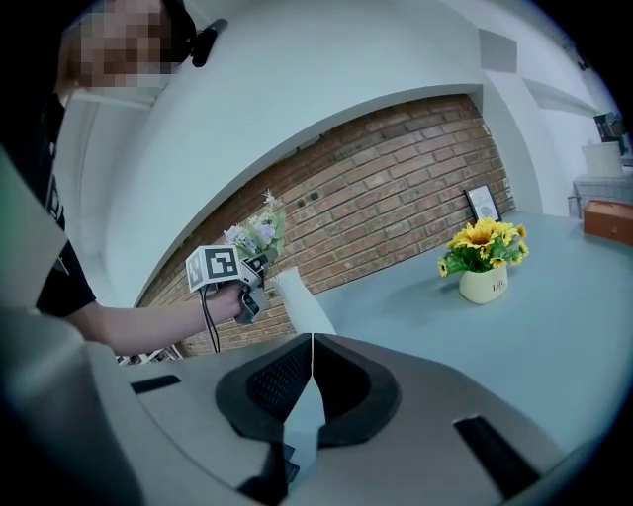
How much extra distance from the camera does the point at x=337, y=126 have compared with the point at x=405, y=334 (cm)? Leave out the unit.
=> 24.5
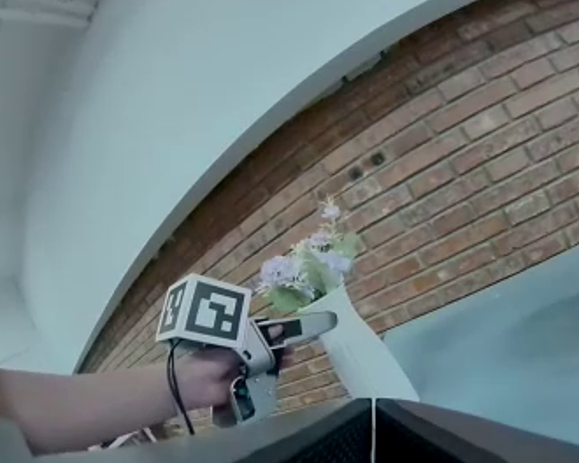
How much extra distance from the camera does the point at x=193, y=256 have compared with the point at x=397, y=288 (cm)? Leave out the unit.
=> 40.7
